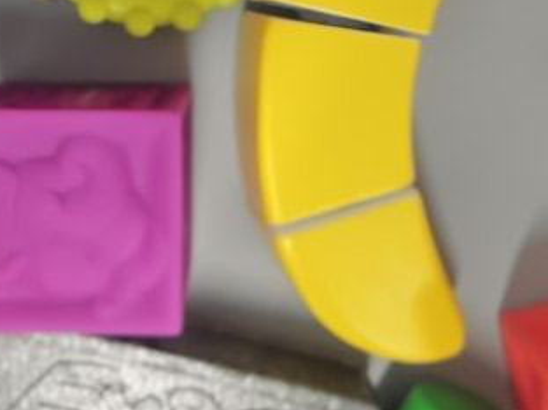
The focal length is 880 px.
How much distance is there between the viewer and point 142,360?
24.0 cm

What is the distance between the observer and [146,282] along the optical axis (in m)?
0.207

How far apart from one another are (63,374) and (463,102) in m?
0.134

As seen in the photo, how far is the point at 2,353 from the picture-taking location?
0.235 meters

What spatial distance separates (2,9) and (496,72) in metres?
0.135

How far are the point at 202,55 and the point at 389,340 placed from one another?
3.63 inches

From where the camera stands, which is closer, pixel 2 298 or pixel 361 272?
pixel 2 298

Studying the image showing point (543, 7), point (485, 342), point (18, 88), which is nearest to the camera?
point (18, 88)

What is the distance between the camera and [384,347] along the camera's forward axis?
240 mm

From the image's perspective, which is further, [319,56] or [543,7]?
[543,7]

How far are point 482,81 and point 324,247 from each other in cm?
6.8

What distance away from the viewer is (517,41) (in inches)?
9.85

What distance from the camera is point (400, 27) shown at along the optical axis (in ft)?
0.708

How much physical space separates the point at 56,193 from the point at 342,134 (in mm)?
70

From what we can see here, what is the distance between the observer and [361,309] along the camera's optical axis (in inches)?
9.22

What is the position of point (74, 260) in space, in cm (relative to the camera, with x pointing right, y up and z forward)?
(-4.7, -1.3, 20.4)

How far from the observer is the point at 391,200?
23.0 centimetres

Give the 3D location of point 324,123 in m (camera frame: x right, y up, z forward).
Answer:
(0.012, 0.020, 0.216)

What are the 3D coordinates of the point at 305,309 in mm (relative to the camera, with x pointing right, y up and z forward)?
(9, -31, 263)

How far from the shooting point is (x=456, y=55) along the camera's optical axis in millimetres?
250

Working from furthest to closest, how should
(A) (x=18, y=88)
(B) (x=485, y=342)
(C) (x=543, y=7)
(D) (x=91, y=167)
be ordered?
(B) (x=485, y=342) > (C) (x=543, y=7) > (A) (x=18, y=88) > (D) (x=91, y=167)

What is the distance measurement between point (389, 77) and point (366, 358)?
0.093 meters

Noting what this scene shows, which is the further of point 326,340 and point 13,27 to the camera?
point 326,340
